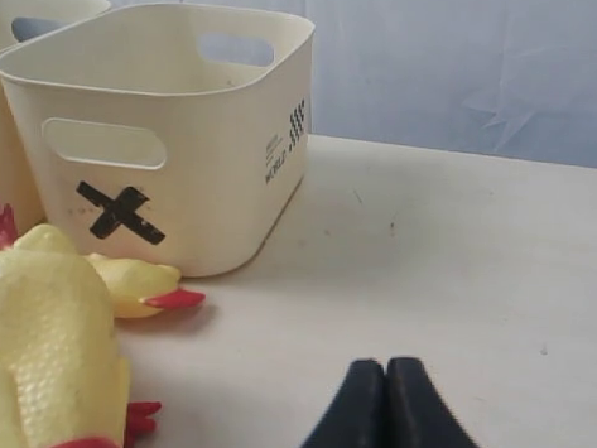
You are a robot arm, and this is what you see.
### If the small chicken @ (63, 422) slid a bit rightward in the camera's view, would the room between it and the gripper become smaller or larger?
smaller

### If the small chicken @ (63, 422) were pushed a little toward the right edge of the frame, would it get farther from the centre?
no

